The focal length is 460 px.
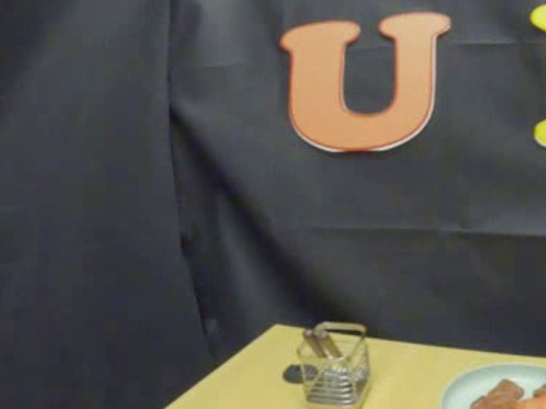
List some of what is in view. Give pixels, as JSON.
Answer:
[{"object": "wire holder", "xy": [337, 368]}]

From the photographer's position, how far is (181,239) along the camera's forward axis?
0.983m

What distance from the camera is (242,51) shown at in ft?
2.990

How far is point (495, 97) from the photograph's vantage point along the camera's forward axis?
2.300 ft

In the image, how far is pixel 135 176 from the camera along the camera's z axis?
0.896m

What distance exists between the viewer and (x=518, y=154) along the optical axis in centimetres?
68.6

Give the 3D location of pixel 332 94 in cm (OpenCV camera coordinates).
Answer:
(9.7, -24.0, 84.7)

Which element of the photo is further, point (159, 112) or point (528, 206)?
point (159, 112)

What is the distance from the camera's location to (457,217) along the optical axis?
0.743 m

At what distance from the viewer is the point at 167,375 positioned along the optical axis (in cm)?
90.7

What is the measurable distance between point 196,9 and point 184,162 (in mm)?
395

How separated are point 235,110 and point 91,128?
290 mm

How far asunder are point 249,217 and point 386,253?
0.292m

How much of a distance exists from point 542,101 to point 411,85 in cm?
23.0

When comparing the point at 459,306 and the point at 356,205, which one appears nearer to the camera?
the point at 459,306

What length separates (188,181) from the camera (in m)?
0.974

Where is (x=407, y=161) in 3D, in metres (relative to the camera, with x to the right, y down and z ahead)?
(0.230, -0.091, 0.783)

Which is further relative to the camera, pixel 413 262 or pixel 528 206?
pixel 413 262
